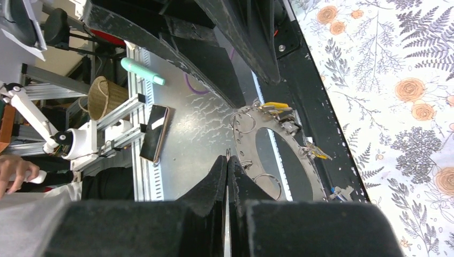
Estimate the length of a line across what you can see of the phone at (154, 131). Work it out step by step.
Real size ≈ 16.1 cm
Opposite edges: (148, 160), (161, 105)
Size in the image = √((161 − 148)² + (160 − 105)²) = 57 px
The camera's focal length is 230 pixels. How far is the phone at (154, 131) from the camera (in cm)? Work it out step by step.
Distance from the camera = focal length × real size ÷ size in the image = 230 × 16.1 ÷ 57 = 65.0 cm
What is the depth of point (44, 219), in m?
0.817
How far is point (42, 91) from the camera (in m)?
1.993
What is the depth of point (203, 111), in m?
0.599
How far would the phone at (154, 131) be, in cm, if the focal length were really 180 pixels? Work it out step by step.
Distance from the camera = focal length × real size ÷ size in the image = 180 × 16.1 ÷ 57 = 50.8 cm
